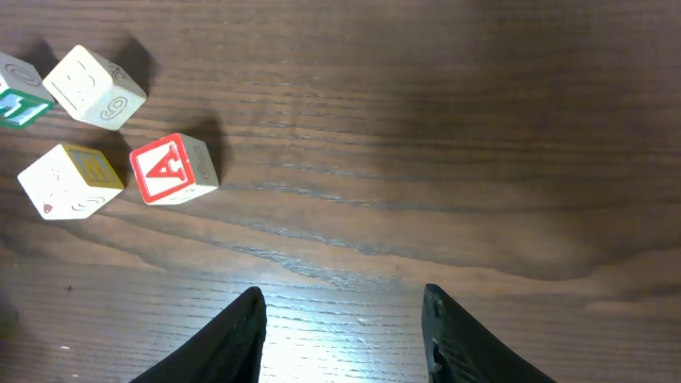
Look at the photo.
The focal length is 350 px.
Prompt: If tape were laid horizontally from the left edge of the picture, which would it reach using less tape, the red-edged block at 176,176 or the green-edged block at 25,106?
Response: the green-edged block

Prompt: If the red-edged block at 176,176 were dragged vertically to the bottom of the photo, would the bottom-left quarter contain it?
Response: yes

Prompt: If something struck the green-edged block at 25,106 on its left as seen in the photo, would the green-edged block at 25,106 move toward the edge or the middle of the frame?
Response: the middle

